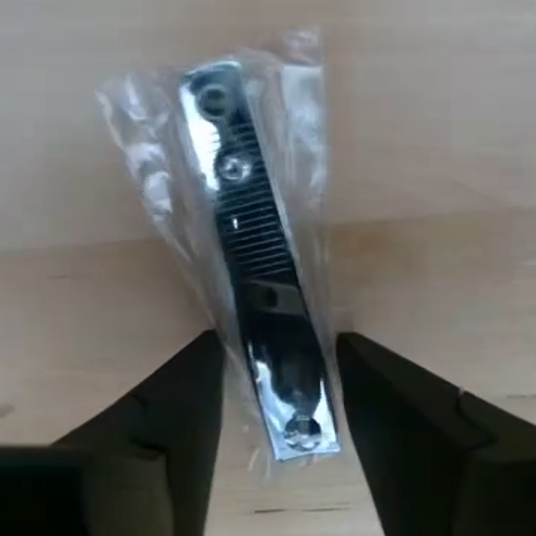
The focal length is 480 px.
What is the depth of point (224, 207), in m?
0.09
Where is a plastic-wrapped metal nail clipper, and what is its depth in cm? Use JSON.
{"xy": [218, 124], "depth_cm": 8.5}
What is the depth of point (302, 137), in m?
0.09
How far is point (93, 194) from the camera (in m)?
0.10
